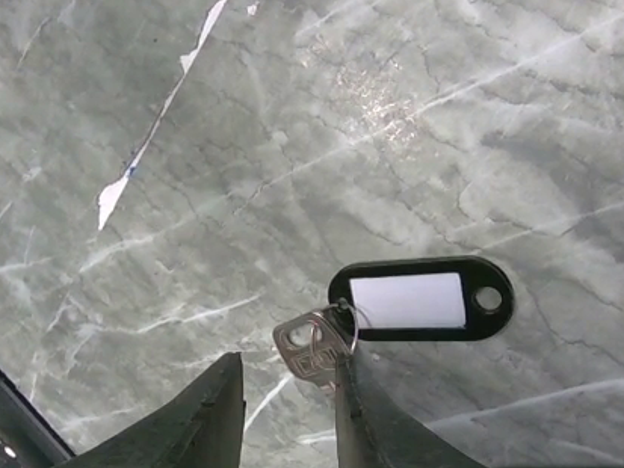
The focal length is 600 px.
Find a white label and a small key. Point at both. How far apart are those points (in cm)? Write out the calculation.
White label: at (392, 302), depth: about 15.7 cm
Small key: at (312, 341), depth: about 17.4 cm
Difference in the image plane: about 2.4 cm
Depth difference = 17.4 - 15.7 = 1.7 cm
Total distance = sqrt(difference in the image plane^2 + depth difference^2) = sqrt(2.4^2 + 1.7^2) = 2.9 cm
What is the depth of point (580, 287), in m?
0.134
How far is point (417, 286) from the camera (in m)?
0.152
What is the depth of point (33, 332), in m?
0.236
